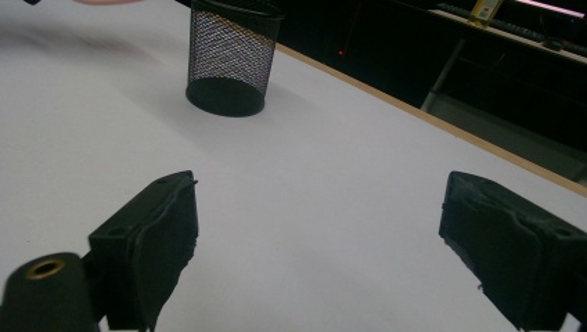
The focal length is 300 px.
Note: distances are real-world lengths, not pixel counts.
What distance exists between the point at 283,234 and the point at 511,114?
171.2cm

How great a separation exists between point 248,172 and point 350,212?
0.084m

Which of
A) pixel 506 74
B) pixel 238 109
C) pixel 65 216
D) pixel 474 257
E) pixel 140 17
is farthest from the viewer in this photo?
pixel 506 74

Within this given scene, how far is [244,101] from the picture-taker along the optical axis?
294 millimetres

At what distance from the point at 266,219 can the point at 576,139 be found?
1761 millimetres

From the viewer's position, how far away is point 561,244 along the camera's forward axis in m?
0.058

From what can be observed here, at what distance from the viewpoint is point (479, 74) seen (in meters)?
1.495

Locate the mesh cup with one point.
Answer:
[231,62]

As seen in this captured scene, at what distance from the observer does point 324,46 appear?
1792 millimetres

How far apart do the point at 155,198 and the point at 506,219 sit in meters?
0.085

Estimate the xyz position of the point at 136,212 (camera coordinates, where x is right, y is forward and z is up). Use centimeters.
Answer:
(-3.6, 6.9, -1.1)

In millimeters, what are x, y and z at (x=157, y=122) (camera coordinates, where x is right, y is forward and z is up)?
(-118, 260, 38)

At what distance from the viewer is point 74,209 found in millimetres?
173

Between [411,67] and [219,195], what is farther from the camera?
[411,67]

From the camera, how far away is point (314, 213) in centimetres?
21.6

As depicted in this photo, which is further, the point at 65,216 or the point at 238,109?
the point at 238,109

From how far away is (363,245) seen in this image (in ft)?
0.667

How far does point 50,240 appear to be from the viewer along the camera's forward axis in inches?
6.10
